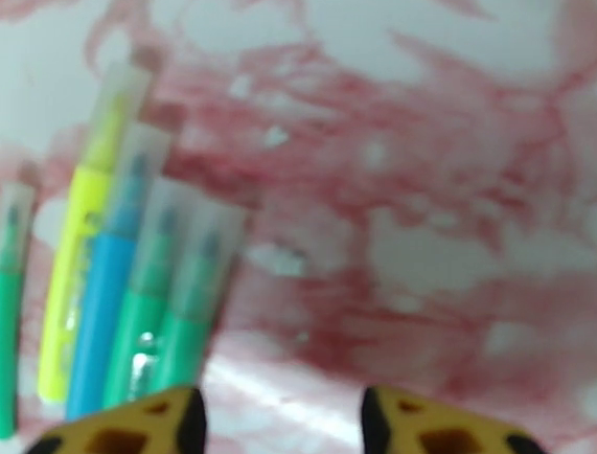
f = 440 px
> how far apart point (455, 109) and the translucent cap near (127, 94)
0.102 meters
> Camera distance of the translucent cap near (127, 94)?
0.129 meters
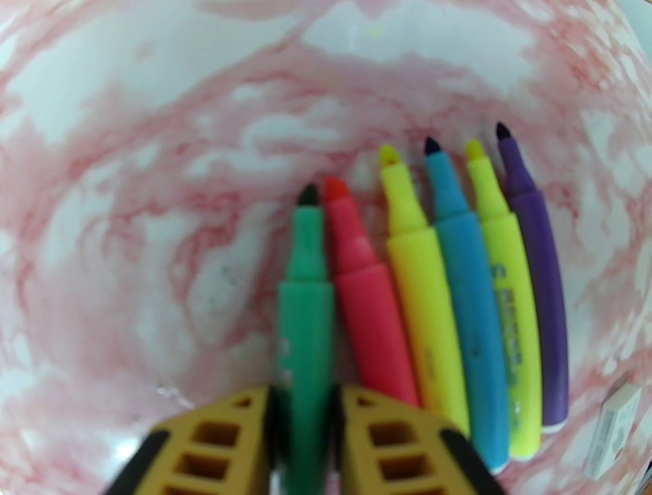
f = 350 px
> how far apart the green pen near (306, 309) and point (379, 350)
0.024 meters
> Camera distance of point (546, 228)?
0.091 meters
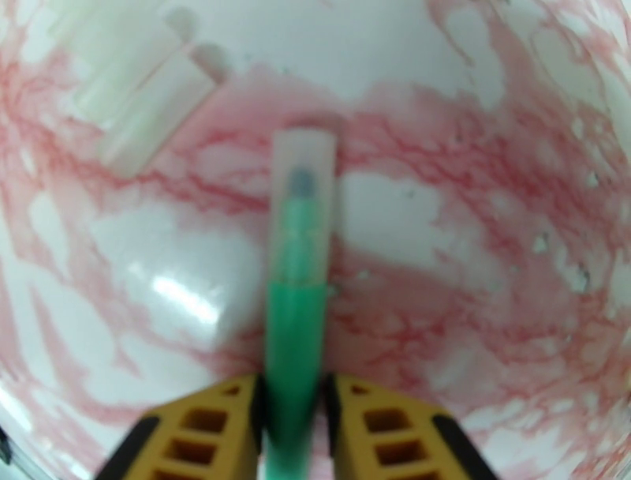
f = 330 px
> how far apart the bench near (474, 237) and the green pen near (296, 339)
0.057 meters
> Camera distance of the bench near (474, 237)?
0.084 meters
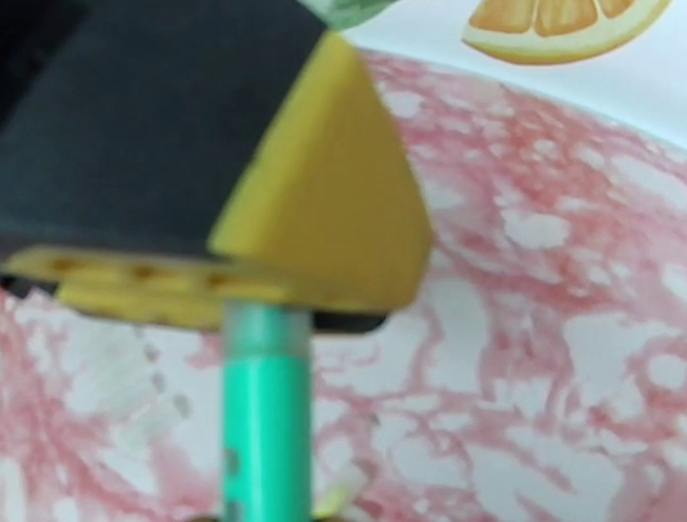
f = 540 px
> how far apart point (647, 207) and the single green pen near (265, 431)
0.378 meters
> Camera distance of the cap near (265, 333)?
0.079 meters
